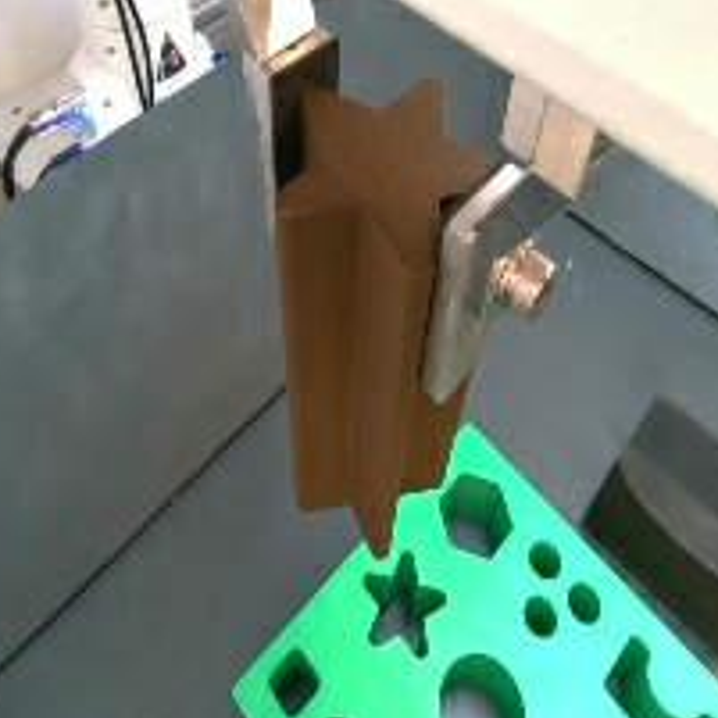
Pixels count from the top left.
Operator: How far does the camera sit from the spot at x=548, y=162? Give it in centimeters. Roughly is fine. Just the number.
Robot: 11
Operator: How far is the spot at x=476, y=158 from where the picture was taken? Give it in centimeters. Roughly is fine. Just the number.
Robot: 14
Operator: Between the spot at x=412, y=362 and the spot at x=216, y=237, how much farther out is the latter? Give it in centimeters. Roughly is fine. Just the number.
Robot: 33
